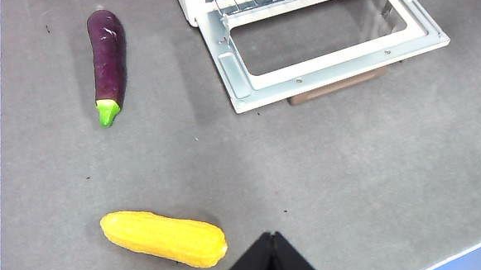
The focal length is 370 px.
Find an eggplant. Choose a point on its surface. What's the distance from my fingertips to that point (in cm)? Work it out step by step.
Where the fingertips would meet: pixel (274, 258), depth ≈ 12.3 cm
Eggplant: pixel (108, 60), depth ≈ 47.8 cm
Ahead = object depth - fingertip depth = 47.8 - 12.3 = 35.5 cm
Right of the fingertips ≈ -20.7 cm
Down from the fingertips ≈ -16.7 cm
Total distance = sqrt(ahead^2 + right^2 + down^2) = sqrt(35.5^2 + (-20.7)^2 + (-16.7)^2) = 44.4 cm
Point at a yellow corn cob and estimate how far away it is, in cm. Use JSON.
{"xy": [165, 238], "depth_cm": 37.8}
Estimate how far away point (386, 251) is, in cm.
42.0
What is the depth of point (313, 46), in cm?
53.6
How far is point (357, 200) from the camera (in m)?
0.443
